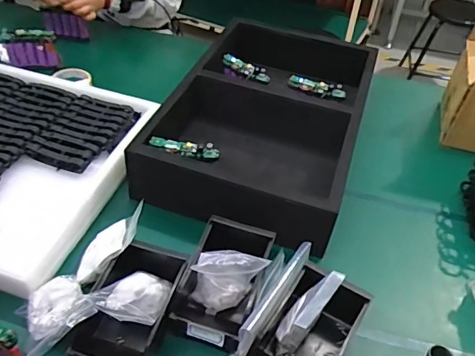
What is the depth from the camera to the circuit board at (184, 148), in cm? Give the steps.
Edge pixels: (148, 144), (219, 152)
Physical size parallel to the image plane ≈ 12.3 cm
Size in the image = √((219 − 148)² + (152 − 144)²) = 71 px
Focal length ≈ 460 px
Distance from the camera = focal length × physical size ÷ size in the image = 460 × 12.3 ÷ 71 = 79.7 cm
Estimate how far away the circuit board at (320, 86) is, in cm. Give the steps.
Edge pixels: (287, 82), (346, 94)
Physical size parallel to the image plane ≈ 12.5 cm
Size in the image = √((346 − 287)² + (94 − 82)²) = 60 px
Distance from the camera = focal length × physical size ÷ size in the image = 460 × 12.5 ÷ 60 = 95.8 cm
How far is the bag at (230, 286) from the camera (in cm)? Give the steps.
Edge pixels: (190, 267), (265, 267)
Physical size parallel to the image plane ≈ 10.8 cm
Size in the image = 265 − 190 = 75 px
Distance from the camera = focal length × physical size ÷ size in the image = 460 × 10.8 ÷ 75 = 66.2 cm
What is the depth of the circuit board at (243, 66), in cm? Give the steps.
Edge pixels: (222, 60), (270, 79)
Physical size parallel to the image plane ≈ 11.3 cm
Size in the image = √((270 − 222)² + (79 − 60)²) = 52 px
Distance from the camera = focal length × physical size ÷ size in the image = 460 × 11.3 ÷ 52 = 100.0 cm
